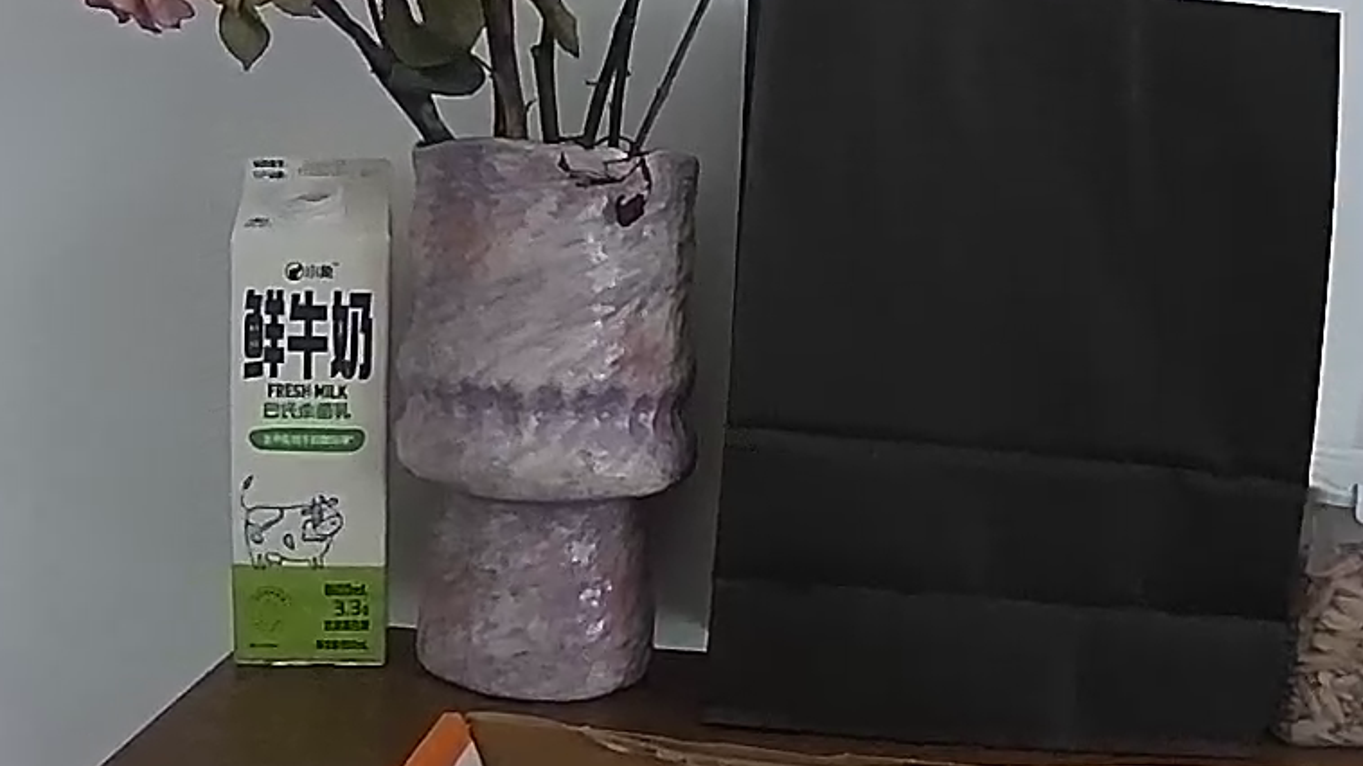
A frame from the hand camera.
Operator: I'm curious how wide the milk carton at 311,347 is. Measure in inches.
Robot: Somewhere near 2.7 in.
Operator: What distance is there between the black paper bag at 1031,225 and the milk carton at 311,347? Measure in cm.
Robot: 31.4 cm
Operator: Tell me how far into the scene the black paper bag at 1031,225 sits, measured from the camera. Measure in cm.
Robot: About 53.0 cm from the camera.
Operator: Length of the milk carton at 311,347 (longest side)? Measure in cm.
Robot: Looks like 23.1 cm.
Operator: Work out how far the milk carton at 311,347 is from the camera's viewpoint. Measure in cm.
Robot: Estimated at 58.3 cm.
